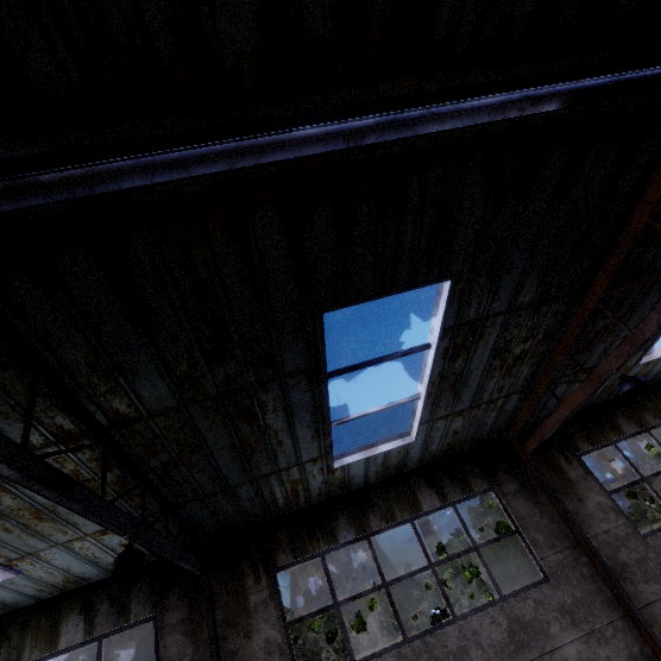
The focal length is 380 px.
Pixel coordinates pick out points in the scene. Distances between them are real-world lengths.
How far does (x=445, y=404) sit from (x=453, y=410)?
17.6 inches

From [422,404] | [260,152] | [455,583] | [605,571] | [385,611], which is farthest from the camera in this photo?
[455,583]

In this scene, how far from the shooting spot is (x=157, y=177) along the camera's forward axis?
304 cm

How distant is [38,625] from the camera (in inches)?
292

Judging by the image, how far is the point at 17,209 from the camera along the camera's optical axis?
121 inches

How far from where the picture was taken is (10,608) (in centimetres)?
747

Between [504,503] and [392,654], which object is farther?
[504,503]

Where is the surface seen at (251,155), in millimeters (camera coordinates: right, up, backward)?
(-651, 1435, -3167)

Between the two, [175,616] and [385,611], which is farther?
[385,611]

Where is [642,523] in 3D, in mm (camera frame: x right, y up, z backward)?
(29956, -18619, -36554)

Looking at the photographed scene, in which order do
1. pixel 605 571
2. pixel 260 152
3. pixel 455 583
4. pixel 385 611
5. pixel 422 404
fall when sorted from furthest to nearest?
pixel 455 583, pixel 385 611, pixel 605 571, pixel 422 404, pixel 260 152

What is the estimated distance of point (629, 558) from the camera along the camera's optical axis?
822cm

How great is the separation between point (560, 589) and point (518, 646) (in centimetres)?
148

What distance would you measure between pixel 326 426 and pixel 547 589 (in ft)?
19.6

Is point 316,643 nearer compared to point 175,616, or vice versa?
point 175,616

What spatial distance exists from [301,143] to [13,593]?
32.2 feet

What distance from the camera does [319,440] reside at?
7.07 metres

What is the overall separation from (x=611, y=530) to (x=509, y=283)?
6.94 meters

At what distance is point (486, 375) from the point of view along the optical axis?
751 cm

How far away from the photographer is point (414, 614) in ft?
74.9

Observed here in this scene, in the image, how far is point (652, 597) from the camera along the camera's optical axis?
7.76 meters

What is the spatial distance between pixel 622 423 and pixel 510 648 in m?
6.41

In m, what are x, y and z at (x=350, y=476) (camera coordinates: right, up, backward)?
(0.45, -3.33, -8.57)
